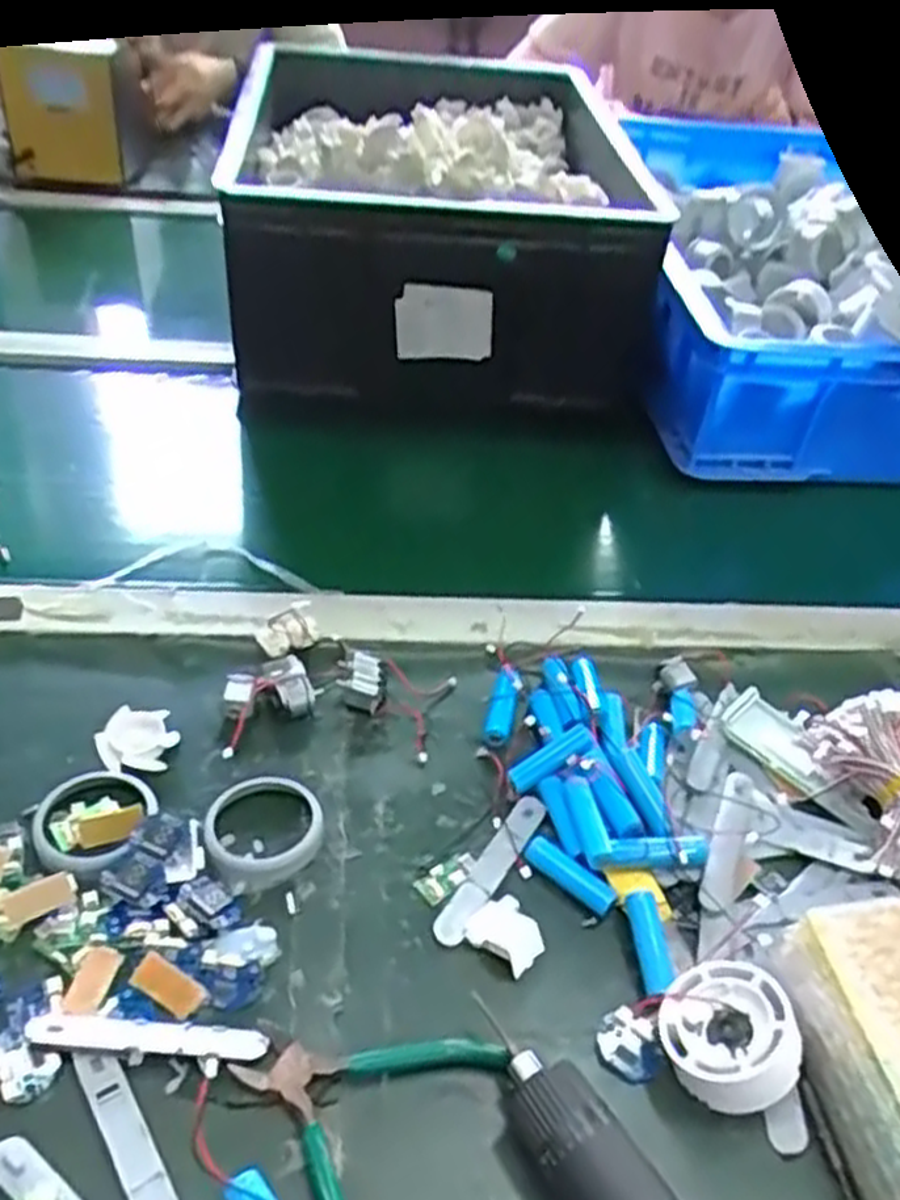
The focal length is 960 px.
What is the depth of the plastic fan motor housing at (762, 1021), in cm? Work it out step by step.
Edges: (731, 960), (731, 1115)
True size ≈ 6.6 cm
Apparent size = 1115 − 960 = 155 px
Distance = focal length × true size ÷ apparent size = 960 × 6.6 ÷ 155 = 40.9 cm
